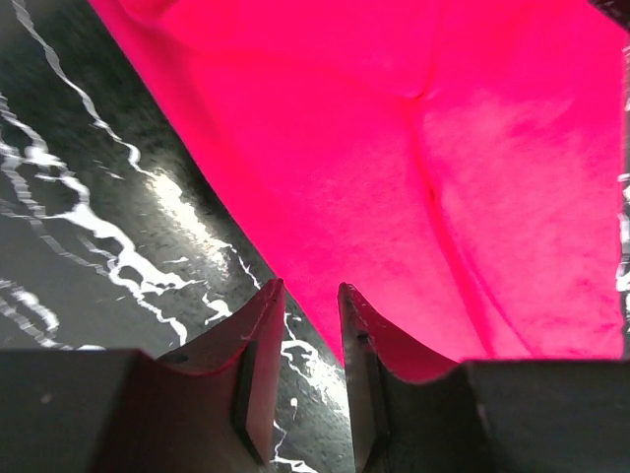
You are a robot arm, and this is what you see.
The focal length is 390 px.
**What is the depth value of the spot at pixel (177,267) in millimetres? Roughly is fine. Format: JSON**
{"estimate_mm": 196}

**Quick one: depth of the spot at pixel (145,256) in millimetres? Roughly is fine. Format: JSON**
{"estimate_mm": 189}

**What's the front-to-back distance from the spot at pixel (467,447) to the spot at pixel (206,81), relative to the camera in millimetres? Roughly is fine. Format: JSON**
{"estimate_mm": 126}

**Please report the distance between the lens and the spot at pixel (32,162). Use millimetres. Roughly is fine. Format: JSON**
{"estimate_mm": 160}

**Looking at this photo, what's the depth of the spot at pixel (116,139) in millimetres? Roughly is fine. Format: JSON**
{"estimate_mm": 164}

**The spot at pixel (32,79) — depth in millimetres? Roughly is fine. Format: JSON**
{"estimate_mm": 148}

**I want to know how far the spot at pixel (467,447) is from the spot at pixel (32,79). Use millimetres. Roughly is fine. Format: JSON**
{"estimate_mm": 187}

